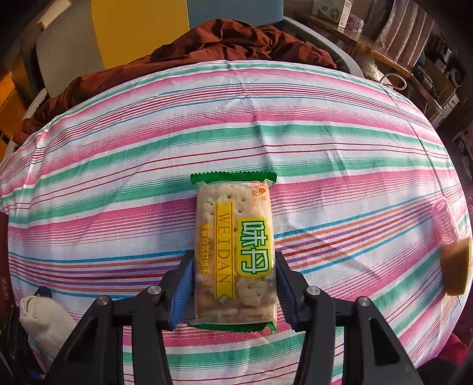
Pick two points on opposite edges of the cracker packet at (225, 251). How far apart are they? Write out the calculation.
Real size ≈ 4.8 cm
Endpoints: (193, 252), (274, 251)
Apparent size = √((274 - 193)² + (252 - 251)²) = 81 px
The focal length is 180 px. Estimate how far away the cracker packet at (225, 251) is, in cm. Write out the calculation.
Distance = focal length × real size / apparent size = 180 × 4.8 / 81 = 10.7 cm
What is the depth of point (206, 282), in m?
0.097
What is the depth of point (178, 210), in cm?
14.5
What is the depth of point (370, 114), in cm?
20.0
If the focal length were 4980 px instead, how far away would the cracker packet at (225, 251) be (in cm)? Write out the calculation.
Distance = focal length × real size / apparent size = 4980 × 4.8 / 81 = 295.1 cm
